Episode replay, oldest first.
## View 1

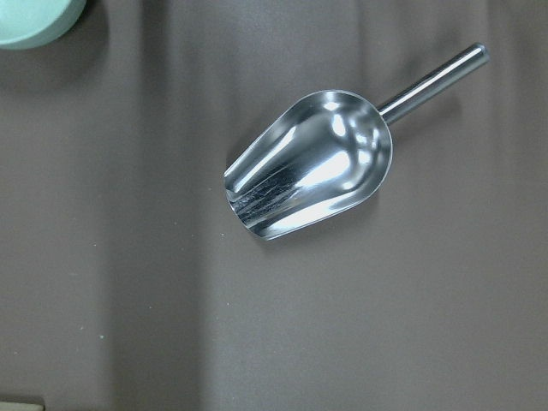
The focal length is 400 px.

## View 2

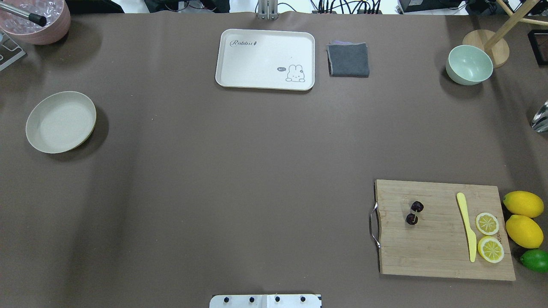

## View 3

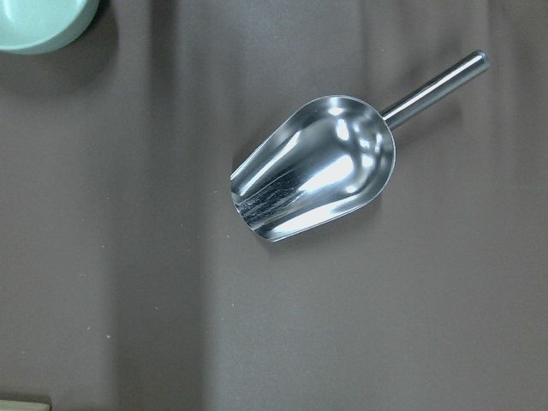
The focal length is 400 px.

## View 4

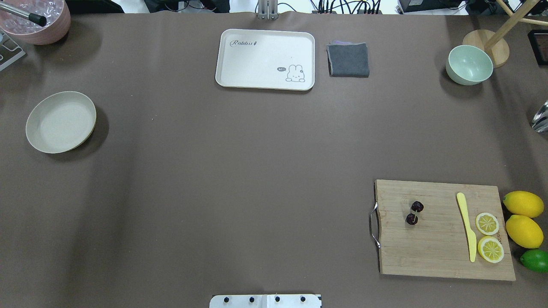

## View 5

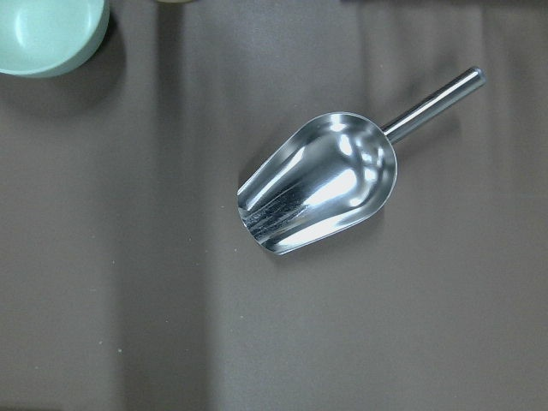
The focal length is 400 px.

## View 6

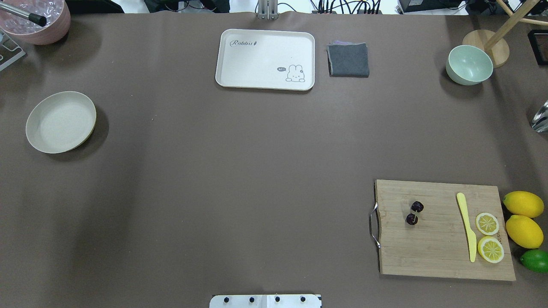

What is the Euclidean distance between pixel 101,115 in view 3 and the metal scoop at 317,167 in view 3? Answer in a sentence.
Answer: The segment joining pixel 101,115 in view 3 and the metal scoop at 317,167 in view 3 has a length of 20.3 cm.
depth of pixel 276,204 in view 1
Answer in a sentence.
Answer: Measured from the camera, pixel 276,204 in view 1 is 34.2 cm away.
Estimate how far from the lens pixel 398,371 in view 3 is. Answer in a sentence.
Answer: Seen from the camera, pixel 398,371 in view 3 lies at a depth of 36.7 cm.
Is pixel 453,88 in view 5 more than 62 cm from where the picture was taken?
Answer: No
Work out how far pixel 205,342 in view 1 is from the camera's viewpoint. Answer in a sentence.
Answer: The estimated depth of pixel 205,342 in view 1 from the camera is 35.9 cm.
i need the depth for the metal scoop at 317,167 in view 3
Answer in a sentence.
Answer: Looking through the camera, the metal scoop at 317,167 in view 3 is about 34.1 cm away.
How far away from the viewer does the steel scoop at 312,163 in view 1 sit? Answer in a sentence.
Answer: The steel scoop at 312,163 in view 1 has a depth from the camera of 33.4 cm.
